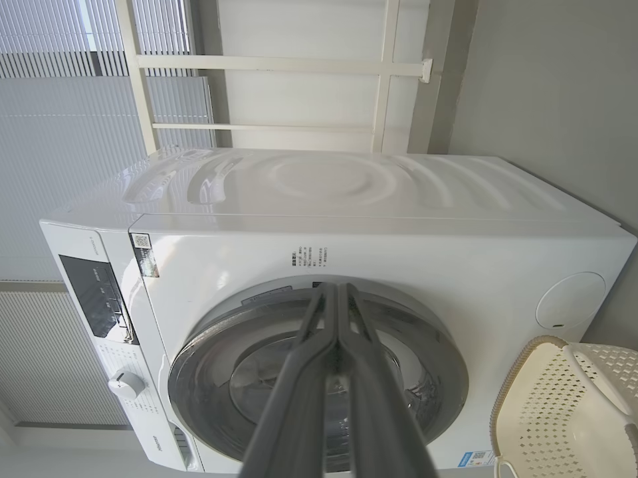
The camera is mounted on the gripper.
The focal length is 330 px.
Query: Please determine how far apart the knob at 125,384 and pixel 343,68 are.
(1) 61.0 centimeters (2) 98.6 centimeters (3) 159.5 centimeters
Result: 2
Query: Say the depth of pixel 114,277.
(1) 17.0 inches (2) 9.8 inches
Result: 1
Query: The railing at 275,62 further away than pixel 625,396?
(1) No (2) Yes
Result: 2
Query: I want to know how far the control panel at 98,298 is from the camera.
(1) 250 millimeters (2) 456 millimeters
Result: 2
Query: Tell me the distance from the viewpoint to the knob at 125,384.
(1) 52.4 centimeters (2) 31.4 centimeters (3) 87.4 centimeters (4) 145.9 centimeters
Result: 1
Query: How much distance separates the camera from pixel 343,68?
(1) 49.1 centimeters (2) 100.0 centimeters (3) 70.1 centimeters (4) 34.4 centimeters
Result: 2
